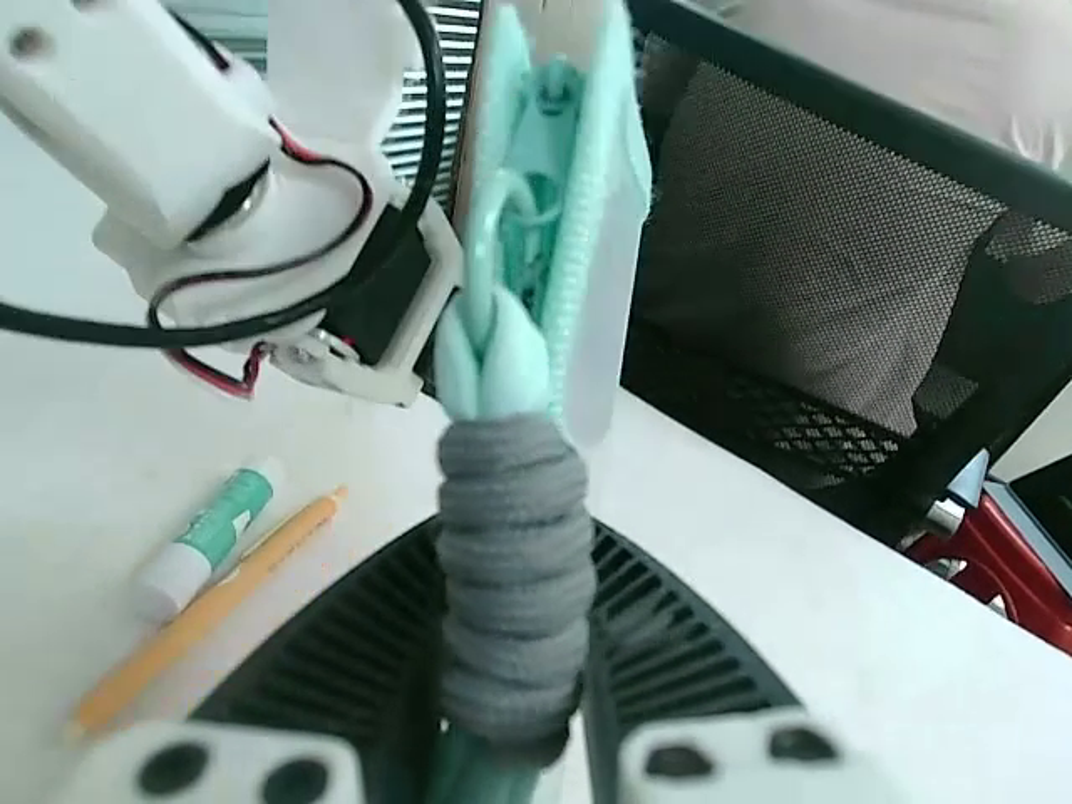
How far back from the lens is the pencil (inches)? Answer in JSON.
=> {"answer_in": 11.2}
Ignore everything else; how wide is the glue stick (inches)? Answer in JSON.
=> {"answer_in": 0.7}
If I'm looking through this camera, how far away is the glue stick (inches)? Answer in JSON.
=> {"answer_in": 11.0}
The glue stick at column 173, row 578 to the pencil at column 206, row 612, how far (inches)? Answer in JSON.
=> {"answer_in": 0.7}
